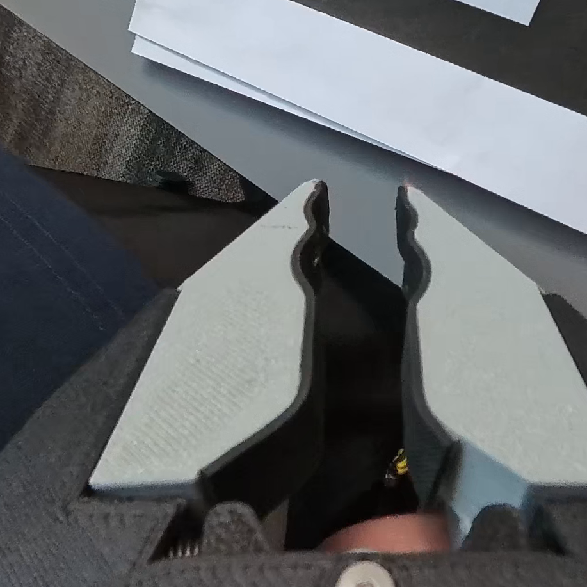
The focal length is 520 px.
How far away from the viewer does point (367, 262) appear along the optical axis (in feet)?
0.634

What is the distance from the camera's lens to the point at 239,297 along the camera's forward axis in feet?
0.316

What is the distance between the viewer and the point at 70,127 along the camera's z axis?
116.2 centimetres

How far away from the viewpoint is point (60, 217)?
8.04 inches

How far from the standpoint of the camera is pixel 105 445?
0.074 metres

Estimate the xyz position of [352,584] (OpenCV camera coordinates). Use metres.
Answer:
(0.007, 0.028, 0.054)

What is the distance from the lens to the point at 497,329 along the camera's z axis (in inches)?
3.30

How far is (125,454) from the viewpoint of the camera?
0.073 metres

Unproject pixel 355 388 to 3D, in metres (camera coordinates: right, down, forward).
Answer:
(0.027, 0.036, 0.209)

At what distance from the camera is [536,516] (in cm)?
6.2

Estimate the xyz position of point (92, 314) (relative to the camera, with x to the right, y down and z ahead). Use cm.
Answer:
(-6.5, 0.5, 18.5)

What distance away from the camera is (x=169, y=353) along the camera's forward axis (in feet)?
0.284
